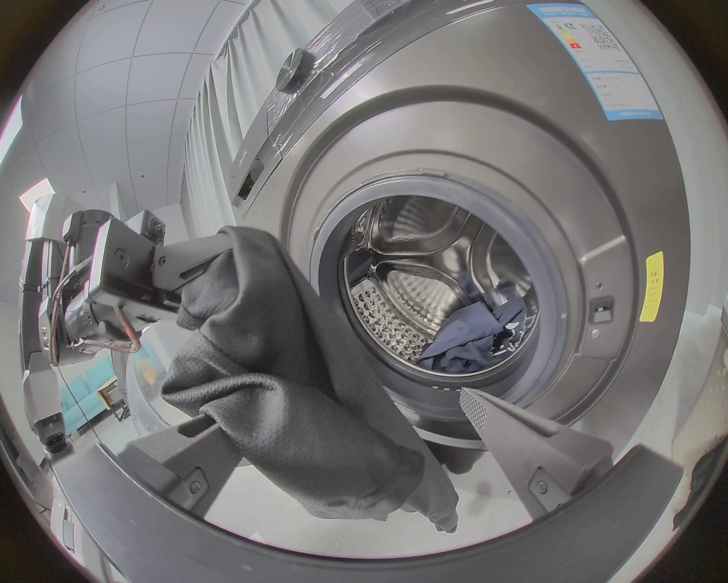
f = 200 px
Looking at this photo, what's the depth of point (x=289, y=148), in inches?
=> It's about 7.9 in away.
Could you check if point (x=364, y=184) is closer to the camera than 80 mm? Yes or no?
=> No.
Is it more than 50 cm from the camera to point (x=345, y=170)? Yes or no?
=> No.
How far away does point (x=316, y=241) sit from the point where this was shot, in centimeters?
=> Point (x=316, y=241) sits about 25.0 cm away.
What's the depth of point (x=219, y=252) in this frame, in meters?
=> Close to 0.109 m.
